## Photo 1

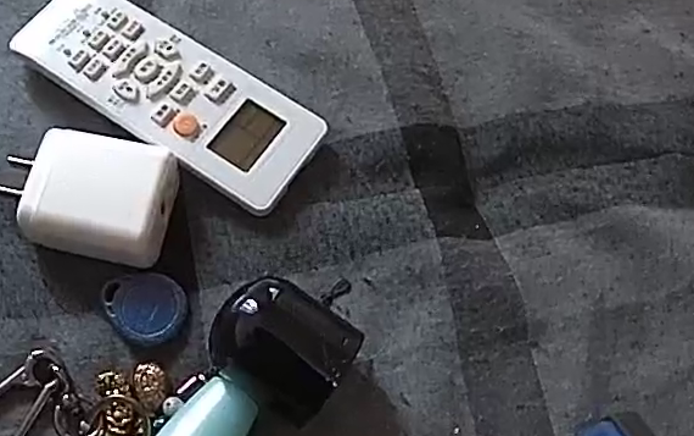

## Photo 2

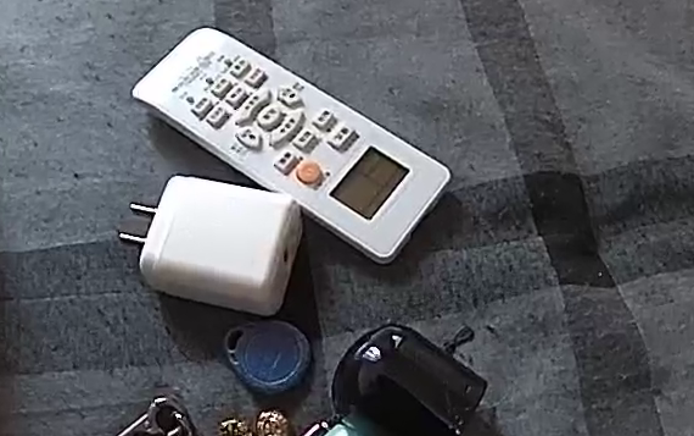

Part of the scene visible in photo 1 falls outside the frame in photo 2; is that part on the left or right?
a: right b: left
a

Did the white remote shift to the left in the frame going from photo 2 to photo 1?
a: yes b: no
a

